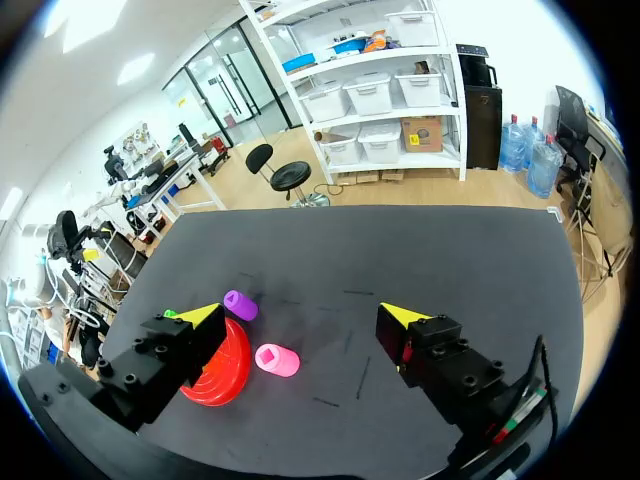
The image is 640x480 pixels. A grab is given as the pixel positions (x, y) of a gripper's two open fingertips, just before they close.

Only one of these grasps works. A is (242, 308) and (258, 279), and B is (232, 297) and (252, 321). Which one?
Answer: B

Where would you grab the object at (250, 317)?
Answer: [[234, 320], [252, 293]]

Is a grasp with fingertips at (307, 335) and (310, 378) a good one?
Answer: No

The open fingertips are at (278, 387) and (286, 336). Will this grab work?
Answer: Yes

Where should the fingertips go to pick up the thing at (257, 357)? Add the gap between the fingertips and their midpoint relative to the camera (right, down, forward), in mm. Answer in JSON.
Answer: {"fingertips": [[273, 380], [287, 341]], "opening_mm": 58, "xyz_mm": [-35, 165, 235]}

